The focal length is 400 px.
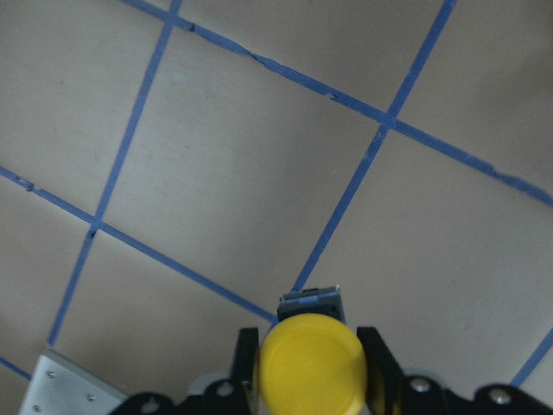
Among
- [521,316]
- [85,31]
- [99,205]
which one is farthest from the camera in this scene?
[99,205]

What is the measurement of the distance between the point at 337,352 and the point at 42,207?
0.454 metres

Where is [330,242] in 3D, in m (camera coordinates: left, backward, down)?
(-0.054, -0.414, 0.036)

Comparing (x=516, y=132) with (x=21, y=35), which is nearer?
(x=516, y=132)

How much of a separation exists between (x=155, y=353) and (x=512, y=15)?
0.508 meters

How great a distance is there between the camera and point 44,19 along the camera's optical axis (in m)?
0.427

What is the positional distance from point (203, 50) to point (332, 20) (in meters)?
0.129

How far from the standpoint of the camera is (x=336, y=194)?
40.2 cm

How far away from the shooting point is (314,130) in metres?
0.394

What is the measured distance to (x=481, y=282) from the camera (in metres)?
0.391

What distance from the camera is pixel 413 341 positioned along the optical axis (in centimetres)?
41.7

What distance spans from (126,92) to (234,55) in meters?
0.125

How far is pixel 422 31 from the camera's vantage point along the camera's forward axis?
0.358m

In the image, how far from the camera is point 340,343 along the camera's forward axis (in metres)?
0.140

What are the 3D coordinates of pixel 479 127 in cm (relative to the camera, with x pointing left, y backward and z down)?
(-18.3, -36.4, -7.2)

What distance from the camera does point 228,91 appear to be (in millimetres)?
403

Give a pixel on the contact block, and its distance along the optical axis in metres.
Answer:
(308,303), 0.190 metres

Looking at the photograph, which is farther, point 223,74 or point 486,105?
point 223,74

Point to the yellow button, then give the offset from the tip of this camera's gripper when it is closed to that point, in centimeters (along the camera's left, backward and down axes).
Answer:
[312, 367], offset (0.0, 2.1, -0.2)
